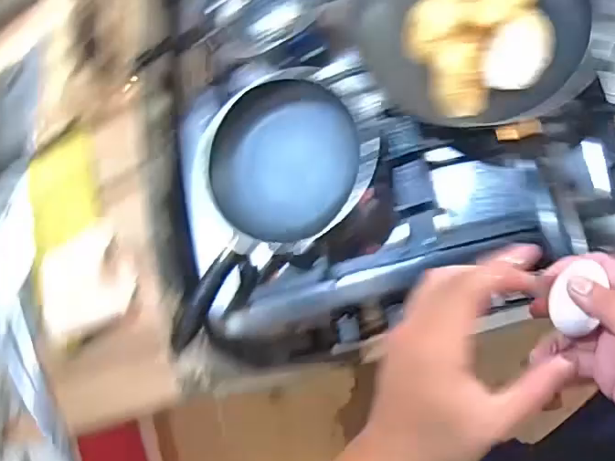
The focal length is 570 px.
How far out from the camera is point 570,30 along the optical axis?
1.781 feet

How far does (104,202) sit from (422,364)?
49.7 centimetres

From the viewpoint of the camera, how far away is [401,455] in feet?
1.119

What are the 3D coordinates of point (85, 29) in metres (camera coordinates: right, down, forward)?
(-0.343, -0.300, 0.750)

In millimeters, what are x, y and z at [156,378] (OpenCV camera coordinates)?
(-182, 159, 628)

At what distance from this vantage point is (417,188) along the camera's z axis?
2.110ft

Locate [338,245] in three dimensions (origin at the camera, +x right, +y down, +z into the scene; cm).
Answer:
(3.9, 1.9, 71.3)

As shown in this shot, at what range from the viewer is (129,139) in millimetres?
711

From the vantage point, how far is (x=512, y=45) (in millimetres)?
577

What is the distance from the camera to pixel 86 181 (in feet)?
2.295

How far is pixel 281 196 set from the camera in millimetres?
618

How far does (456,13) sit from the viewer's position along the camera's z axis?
23.95 inches

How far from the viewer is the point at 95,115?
2.366 ft

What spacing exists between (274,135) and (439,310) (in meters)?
0.368
